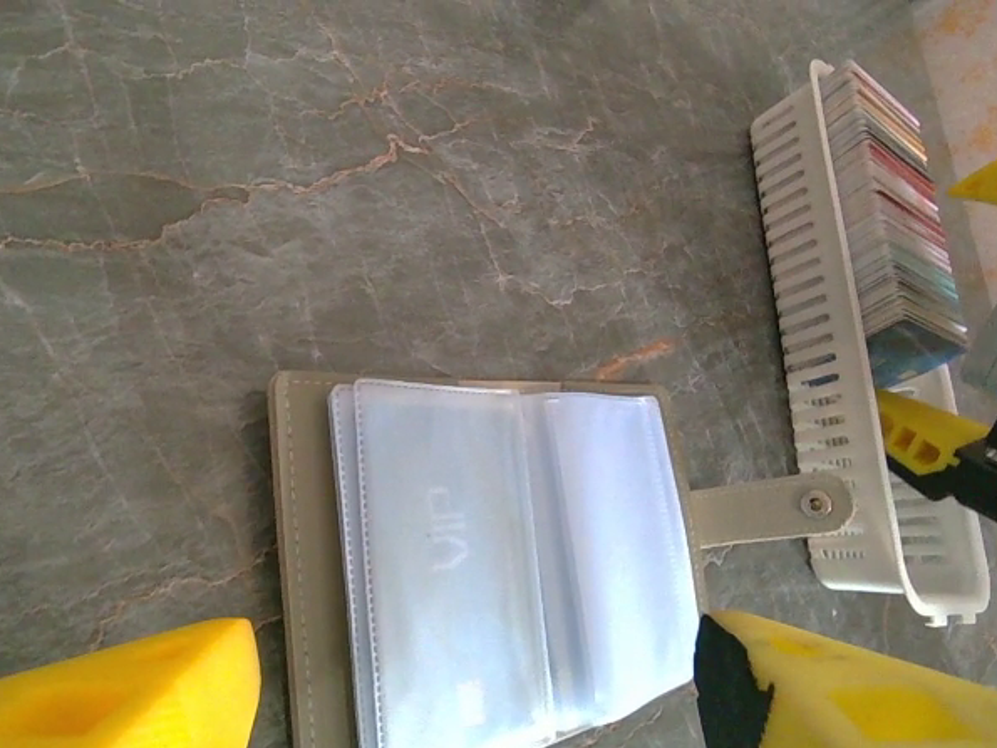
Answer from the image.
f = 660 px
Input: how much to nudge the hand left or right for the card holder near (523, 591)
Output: 0.014m to the right
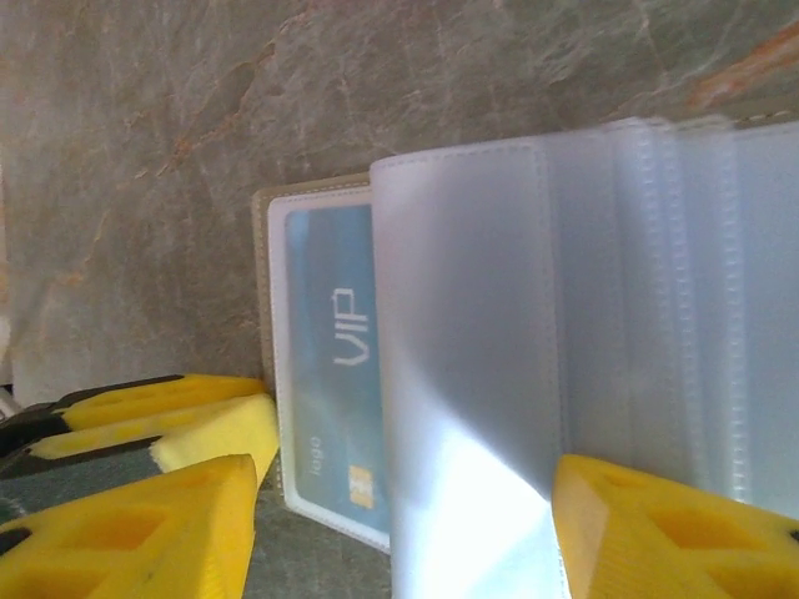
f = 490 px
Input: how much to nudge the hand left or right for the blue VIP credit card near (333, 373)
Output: 0.020m to the left
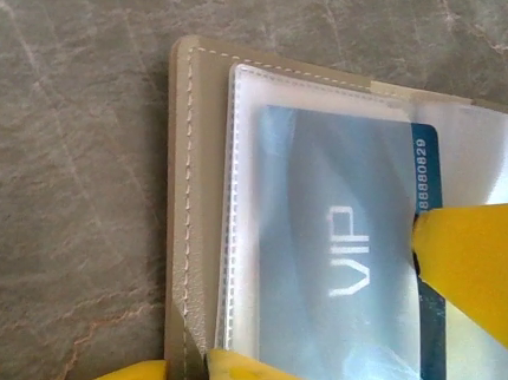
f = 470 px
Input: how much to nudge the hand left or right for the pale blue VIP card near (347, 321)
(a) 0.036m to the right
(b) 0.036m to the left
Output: (a) 0.036m to the right
